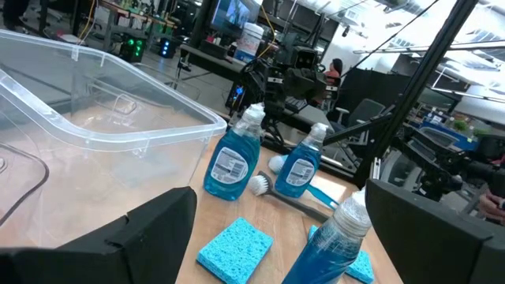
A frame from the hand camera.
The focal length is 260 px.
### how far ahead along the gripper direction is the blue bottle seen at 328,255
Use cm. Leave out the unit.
7.0

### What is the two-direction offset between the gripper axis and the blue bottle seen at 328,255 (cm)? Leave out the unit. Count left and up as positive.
-5.1, -10.2

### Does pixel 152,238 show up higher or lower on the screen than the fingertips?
lower

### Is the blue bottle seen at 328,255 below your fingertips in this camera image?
yes

